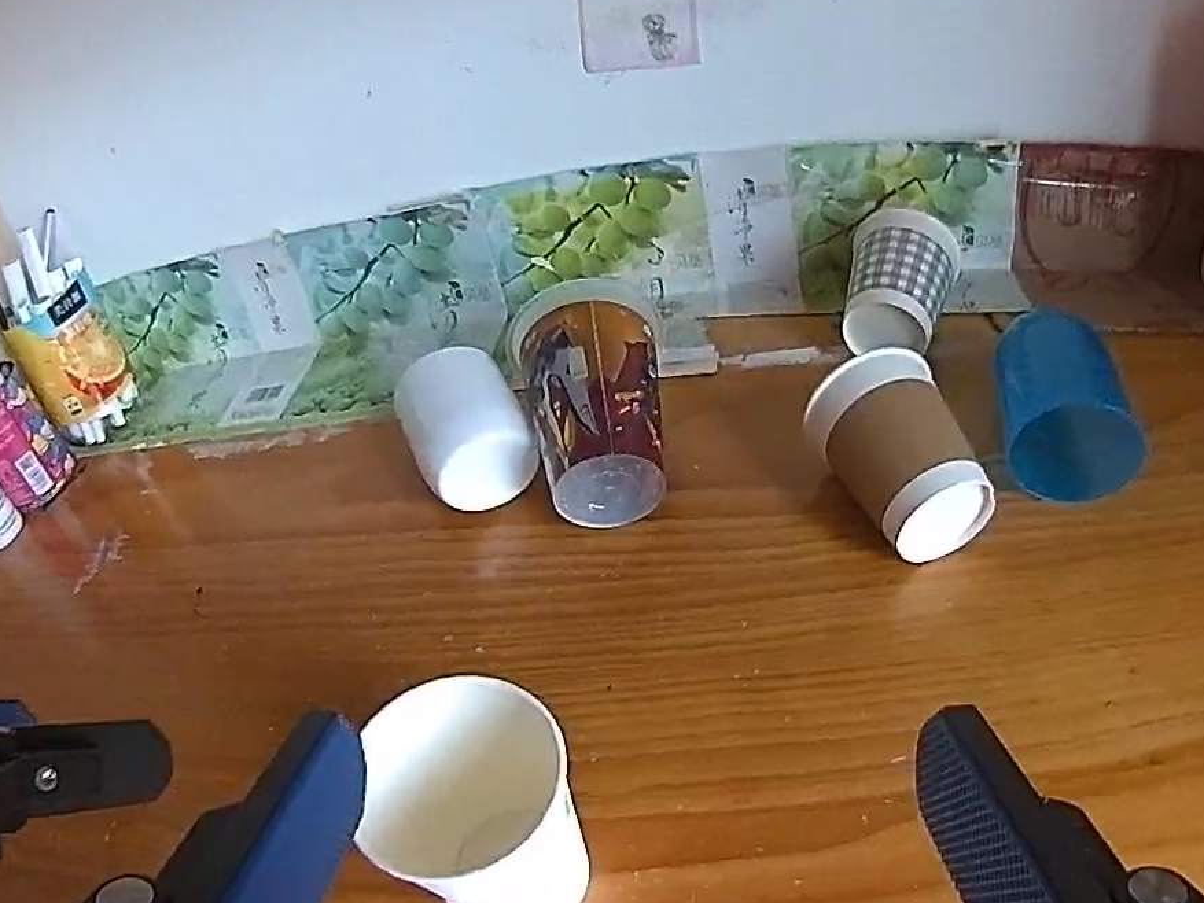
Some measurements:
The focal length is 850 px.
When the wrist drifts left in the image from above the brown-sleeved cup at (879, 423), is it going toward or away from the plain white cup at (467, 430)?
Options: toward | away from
toward
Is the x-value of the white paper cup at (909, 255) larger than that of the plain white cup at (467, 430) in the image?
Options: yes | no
yes
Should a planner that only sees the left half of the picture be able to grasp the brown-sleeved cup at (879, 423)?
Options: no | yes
no
